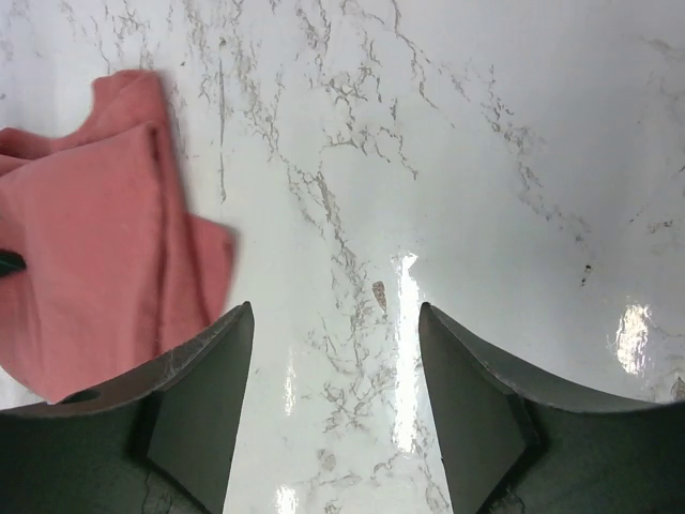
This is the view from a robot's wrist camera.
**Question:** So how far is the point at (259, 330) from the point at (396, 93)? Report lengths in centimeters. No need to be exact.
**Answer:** 16 cm

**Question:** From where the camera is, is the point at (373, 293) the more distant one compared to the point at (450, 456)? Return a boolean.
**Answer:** true

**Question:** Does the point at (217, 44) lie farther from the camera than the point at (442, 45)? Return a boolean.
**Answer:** true

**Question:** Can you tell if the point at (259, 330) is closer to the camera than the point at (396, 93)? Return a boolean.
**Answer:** false

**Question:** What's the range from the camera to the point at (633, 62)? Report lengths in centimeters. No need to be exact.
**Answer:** 16 cm

